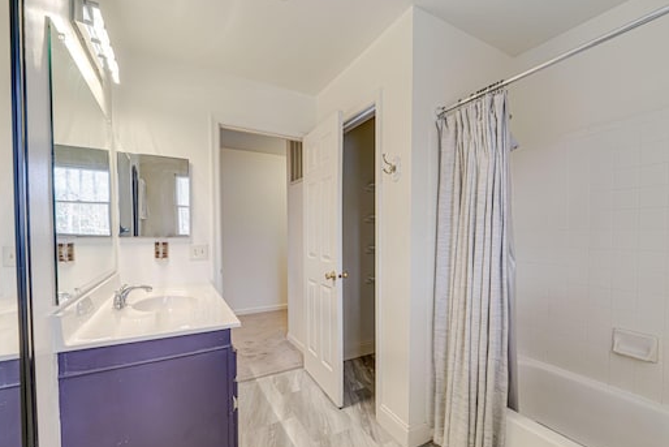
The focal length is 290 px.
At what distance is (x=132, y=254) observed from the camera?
7.02 ft

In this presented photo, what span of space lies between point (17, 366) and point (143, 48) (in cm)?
209

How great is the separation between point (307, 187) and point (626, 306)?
225 centimetres

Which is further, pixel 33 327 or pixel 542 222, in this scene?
pixel 542 222

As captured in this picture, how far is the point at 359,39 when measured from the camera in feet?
6.44

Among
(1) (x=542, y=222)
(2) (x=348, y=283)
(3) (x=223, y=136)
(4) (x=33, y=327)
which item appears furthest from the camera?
(3) (x=223, y=136)

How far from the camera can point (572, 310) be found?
1.68m

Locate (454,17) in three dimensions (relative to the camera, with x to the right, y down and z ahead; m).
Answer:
(0.71, -1.17, 1.72)

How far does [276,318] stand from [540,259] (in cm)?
343

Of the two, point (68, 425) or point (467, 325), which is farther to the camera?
point (467, 325)

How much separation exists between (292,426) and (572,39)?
117 inches

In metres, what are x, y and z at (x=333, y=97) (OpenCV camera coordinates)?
(0.02, -1.00, 2.46)

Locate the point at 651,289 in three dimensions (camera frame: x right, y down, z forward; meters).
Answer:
(1.66, 0.35, 1.36)

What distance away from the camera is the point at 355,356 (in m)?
2.88

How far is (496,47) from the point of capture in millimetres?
1988

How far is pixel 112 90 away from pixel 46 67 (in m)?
1.26

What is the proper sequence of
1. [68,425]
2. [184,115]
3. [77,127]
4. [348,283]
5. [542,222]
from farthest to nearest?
[348,283]
[184,115]
[542,222]
[77,127]
[68,425]

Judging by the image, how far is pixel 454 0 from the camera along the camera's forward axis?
160 centimetres

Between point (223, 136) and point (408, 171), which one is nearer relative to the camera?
point (408, 171)

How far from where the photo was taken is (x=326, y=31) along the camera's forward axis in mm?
1907

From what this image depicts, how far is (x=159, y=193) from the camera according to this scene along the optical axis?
2.20 meters

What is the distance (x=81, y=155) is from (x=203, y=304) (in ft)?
2.74

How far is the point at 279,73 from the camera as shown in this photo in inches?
94.3
